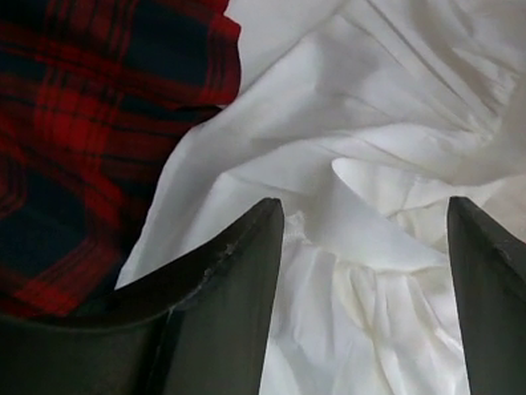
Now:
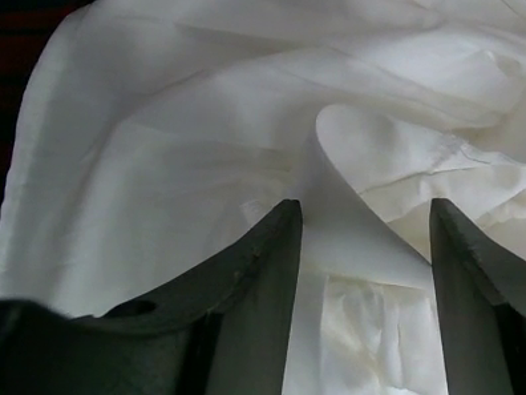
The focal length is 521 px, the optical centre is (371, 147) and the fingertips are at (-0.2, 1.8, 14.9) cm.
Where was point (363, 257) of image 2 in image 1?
[362, 245]
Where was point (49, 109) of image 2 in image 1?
[175, 177]
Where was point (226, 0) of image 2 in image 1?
[279, 122]
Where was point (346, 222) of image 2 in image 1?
[351, 224]
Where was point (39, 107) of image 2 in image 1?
[170, 175]
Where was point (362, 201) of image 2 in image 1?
[363, 210]
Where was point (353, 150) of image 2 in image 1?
[355, 180]
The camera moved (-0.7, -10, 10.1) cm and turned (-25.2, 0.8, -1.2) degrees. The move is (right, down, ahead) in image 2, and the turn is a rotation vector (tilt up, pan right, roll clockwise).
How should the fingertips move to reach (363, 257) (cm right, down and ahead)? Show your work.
Same point in image 1: (362, 245)
Lens distortion: small
With the camera's turn undone = (362, 245) rotated by (25.2, -0.8, 1.2) degrees = (355, 12)
Shift in y = 12 − 257 = -245 px
Pixels from centre = 12 − 147 = -135 px
Depth = (focal length × move down − pixels from centre × move ahead) / shift = (521 × (-10) − (-135) × 10.1) / (-245) = (-5210 − (-1363.5)) / (-245) = -3846.5 / (-245) = 15.7 cm
Right of the camera = (x − centre x) × depth / focal length = (363 − 371) × 15.7 / 521 = -0.2 cm
Down from the camera = (y − centre y) × depth / focal length = (257 − 147) × 15.7 / 521 = 3.3 cm
From the fingertips = (right, down, depth) − fingertips = (-0.2, 3.3, 15.7) − (-0.2, 1.8, 14.9) = (0.0, 1.5, 0.8) cm
Between the fingers? maybe
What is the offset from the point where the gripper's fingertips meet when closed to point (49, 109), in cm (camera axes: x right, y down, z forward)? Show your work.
Same point in image 1: (175, 177)
Lens distortion: small
With the camera's turn undone = (175, 177) rotated by (25.2, -0.8, 1.2) degrees = (153, -68)
Shift in y = -68 − 109 = -177 px
Pixels from centre = -68 − 147 = -215 px
Depth = (focal length × move down − pixels from centre × move ahead) / shift = (521 × (-10) − (-215) × 10.1) / (-177) = (-5210 − (-2171.5)) / (-177) = -3038.5 / (-177) = 17.2 cm
Right of the camera = (x − centre x) × depth / focal length = (49 − 371) × 17.2 / 521 = -10.6 cm
Down from the camera = (y − centre y) × depth / focal length = (109 − 147) × 17.2 / 521 = -1.3 cm
From the fingertips = (right, down, depth) − fingertips = (-10.6, -1.3, 17.2) − (-0.2, 1.8, 14.9) = (-10.4, -3.1, 2.3) cm
Between the fingers? no
